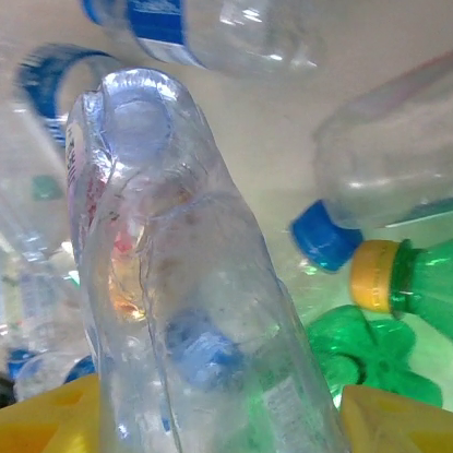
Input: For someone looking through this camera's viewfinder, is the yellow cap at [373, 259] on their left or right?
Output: Right
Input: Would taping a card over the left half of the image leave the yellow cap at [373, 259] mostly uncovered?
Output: Yes
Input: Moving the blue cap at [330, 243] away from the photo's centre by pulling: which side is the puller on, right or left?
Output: Right
